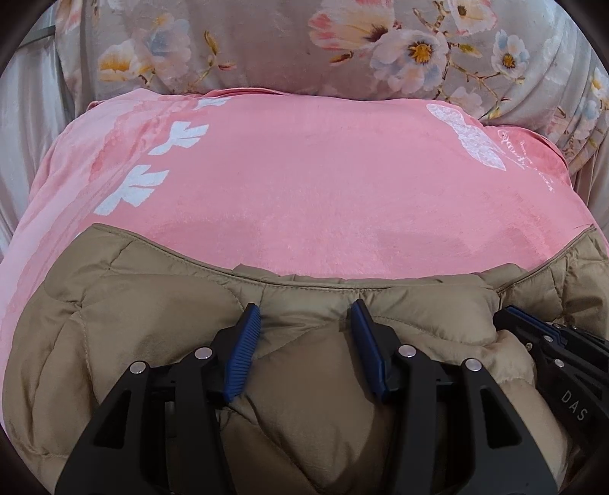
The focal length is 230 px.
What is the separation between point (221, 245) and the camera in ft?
0.62

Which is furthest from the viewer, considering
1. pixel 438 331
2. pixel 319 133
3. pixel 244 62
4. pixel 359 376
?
pixel 244 62

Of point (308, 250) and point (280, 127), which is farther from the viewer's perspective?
point (280, 127)

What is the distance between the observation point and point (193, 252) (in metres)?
0.18

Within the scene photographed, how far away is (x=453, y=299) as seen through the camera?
11.5 centimetres

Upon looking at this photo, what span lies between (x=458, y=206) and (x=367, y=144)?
162mm

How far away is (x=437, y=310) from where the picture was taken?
112 millimetres

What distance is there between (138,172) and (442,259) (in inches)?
16.00

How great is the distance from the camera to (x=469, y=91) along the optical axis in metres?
0.42

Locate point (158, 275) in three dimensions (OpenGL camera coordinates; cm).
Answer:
(-9.3, -1.8, -12.9)

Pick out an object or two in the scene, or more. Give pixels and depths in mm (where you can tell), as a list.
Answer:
- grey floral quilt [343,42]
- tan quilted puffer jacket [152,312]: 103 mm
- pink blanket [312,171]: 265 mm

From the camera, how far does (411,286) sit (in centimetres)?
13.2

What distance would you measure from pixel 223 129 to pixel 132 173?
17.2cm

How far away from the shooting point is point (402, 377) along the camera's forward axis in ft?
0.21

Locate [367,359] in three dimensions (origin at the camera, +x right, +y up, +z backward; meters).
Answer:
(0.025, -0.045, -0.083)

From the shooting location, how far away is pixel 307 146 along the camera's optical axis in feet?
1.01

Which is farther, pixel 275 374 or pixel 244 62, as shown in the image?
pixel 244 62

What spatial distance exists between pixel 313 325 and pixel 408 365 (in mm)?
64
